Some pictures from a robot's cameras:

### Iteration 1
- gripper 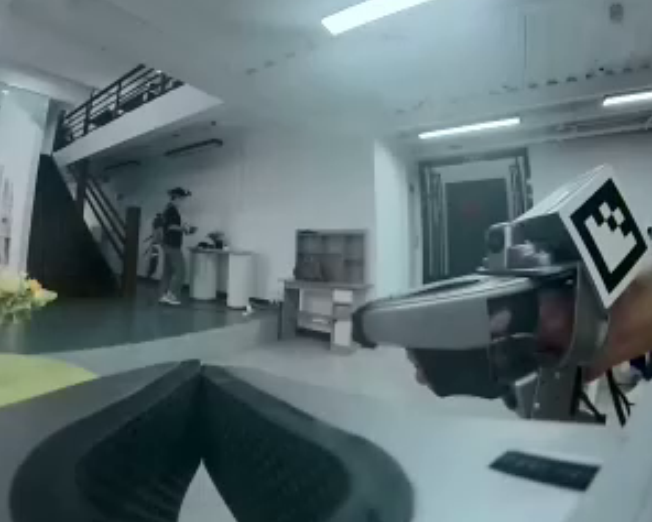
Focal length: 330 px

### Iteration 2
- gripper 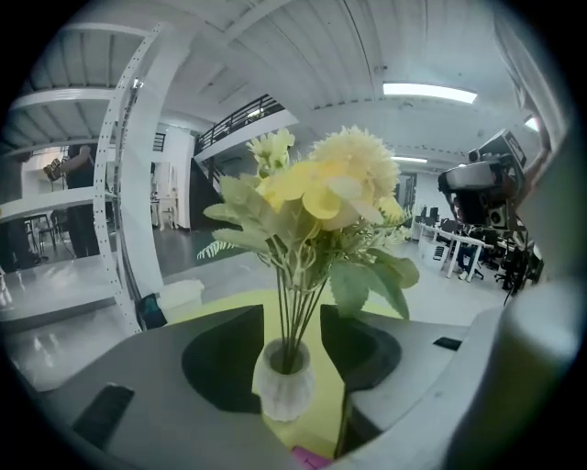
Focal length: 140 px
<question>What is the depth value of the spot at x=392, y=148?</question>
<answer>~3.14 metres.</answer>
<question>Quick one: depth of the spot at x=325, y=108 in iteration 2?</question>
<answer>~2.11 metres.</answer>
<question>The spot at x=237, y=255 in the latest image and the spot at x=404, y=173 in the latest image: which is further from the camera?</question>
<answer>The spot at x=404, y=173 in the latest image.</answer>
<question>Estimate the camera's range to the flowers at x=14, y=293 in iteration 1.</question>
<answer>~0.56 metres.</answer>
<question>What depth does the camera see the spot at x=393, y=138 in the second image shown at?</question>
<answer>~2.61 metres.</answer>
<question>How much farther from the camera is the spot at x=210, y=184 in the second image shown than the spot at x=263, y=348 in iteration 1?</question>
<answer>0.82 metres.</answer>
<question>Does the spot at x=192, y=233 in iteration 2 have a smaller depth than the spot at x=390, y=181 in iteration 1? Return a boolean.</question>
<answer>True</answer>
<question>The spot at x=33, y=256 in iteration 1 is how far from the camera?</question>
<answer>~2.96 metres.</answer>
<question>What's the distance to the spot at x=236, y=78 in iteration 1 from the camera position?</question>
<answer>~3.03 metres.</answer>
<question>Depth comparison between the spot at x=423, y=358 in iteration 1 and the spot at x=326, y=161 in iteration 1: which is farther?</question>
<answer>The spot at x=326, y=161 in iteration 1.</answer>
